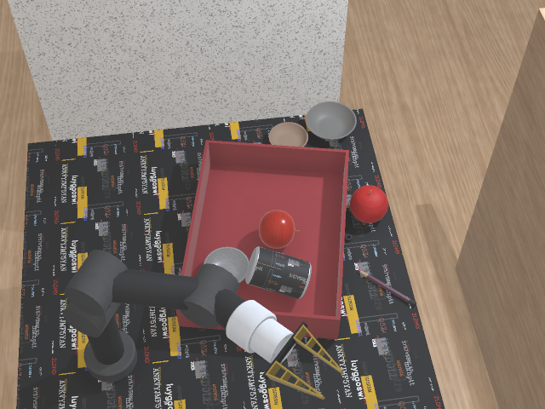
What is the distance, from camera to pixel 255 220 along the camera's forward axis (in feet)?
5.714

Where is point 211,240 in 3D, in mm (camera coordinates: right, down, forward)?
(-123, 73, 1712)

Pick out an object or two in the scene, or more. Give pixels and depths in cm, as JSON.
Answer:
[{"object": "can", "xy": [278, 273], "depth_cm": 157.0}, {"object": "bowl", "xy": [330, 120], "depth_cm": 190.3}]

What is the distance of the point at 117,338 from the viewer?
1.470m

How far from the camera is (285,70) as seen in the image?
2.168 m

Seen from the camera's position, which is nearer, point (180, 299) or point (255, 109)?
point (180, 299)

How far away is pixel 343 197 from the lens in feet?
5.533

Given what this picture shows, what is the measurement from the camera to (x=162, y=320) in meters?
1.606

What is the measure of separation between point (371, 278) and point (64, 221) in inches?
25.14

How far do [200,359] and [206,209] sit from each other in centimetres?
34.0

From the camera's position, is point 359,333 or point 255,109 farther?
point 255,109

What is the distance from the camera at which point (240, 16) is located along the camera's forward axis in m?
2.005

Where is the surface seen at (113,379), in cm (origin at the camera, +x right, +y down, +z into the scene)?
(-28.5, 31.4, 152.1)

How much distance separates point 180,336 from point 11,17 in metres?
2.120

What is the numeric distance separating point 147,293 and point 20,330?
0.410 metres

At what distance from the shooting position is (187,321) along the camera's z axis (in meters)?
1.581

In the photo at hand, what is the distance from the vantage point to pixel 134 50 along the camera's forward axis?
6.709ft

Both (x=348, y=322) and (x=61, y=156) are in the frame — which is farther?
(x=61, y=156)
